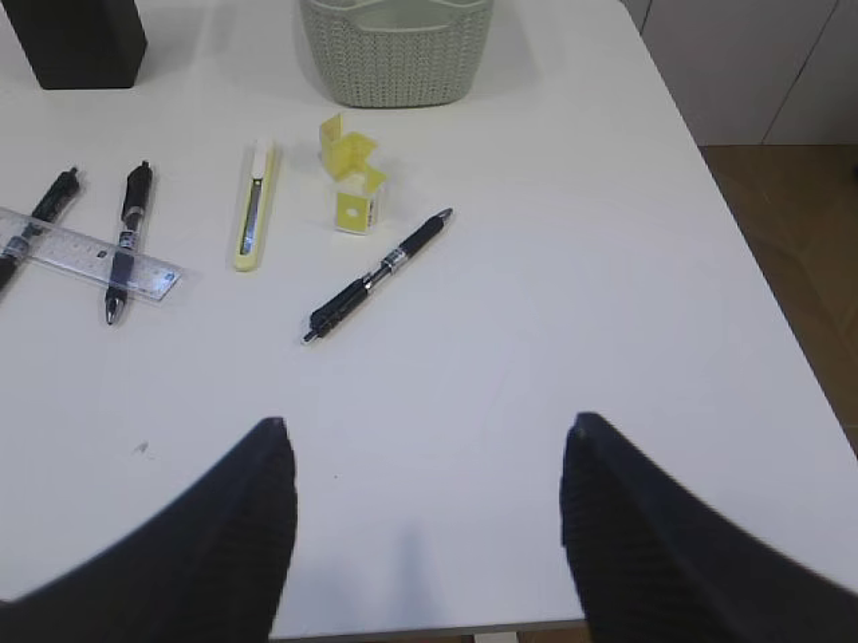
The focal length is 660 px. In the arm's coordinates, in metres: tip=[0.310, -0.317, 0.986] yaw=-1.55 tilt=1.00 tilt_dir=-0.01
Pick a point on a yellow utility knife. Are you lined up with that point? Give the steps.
Yellow utility knife: pixel (260, 184)
Where the gripper would land if lowered straight down: (396, 609)
Offset right in the image ~ -0.101 m
Offset up in the image ~ 0.284 m
Image right, in the arm's axes = (cos(yaw), sin(yaw)) = (cos(-1.55), sin(-1.55)) = (0.021, -1.000)
Image up, in the arm's axes = (-sin(yaw), cos(yaw)) = (1.000, 0.021)
Move = offset right * image right + offset up * image up = -0.101 * (0.021, -1.000) + 0.284 * (1.000, 0.021) = (0.282, 0.107) m
Target = tip + move = (0.310, -0.317) + (0.282, 0.107) = (0.592, -0.210) m
Distance to move = sqrt(0.282**2 + 0.107**2) = 0.302 m
Lined up (within 0.02 m)? 0.302 >= 0.02, so no
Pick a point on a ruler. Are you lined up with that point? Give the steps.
Ruler: pixel (82, 255)
Where the gripper would land if lowered straight down: (396, 609)
Offset right in the image ~ -0.202 m
Offset up in the image ~ 0.210 m
Image right, in the arm's axes = (cos(yaw), sin(yaw)) = (cos(-1.55), sin(-1.55)) = (0.021, -1.000)
Image up, in the arm's axes = (-sin(yaw), cos(yaw)) = (1.000, 0.021)
Move = offset right * image right + offset up * image up = -0.202 * (0.021, -1.000) + 0.210 * (1.000, 0.021) = (0.206, 0.206) m
Target = tip + move = (0.310, -0.317) + (0.206, 0.206) = (0.516, -0.111) m
Distance to move = sqrt(0.206**2 + 0.206**2) = 0.291 m
Lined up (within 0.02 m)? 0.291 >= 0.02, so no
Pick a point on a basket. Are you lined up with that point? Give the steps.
Basket: pixel (382, 52)
Where the gripper would land if lowered straight down: (396, 609)
Offset right in the image ~ -0.015 m
Offset up in the image ~ 0.379 m
Image right, in the arm's axes = (cos(yaw), sin(yaw)) = (cos(-1.55), sin(-1.55)) = (0.021, -1.000)
Image up, in the arm's axes = (-sin(yaw), cos(yaw)) = (1.000, 0.021)
Move = offset right * image right + offset up * image up = -0.015 * (0.021, -1.000) + 0.379 * (1.000, 0.021) = (0.379, 0.023) m
Target = tip + move = (0.310, -0.317) + (0.379, 0.023) = (0.689, -0.294) m
Distance to move = sqrt(0.379**2 + 0.023**2) = 0.380 m
Lined up (within 0.02 m)? 0.380 >= 0.02, so no
